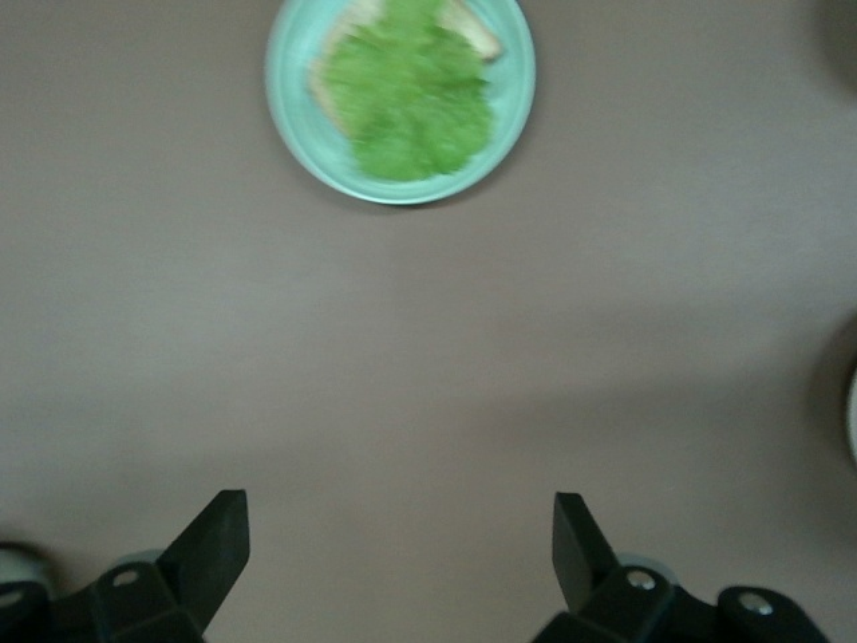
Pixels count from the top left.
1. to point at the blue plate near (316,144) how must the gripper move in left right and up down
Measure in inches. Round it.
left: 3 and up: 7
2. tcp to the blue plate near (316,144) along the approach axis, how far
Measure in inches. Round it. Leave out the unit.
10
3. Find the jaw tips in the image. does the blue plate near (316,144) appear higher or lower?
higher
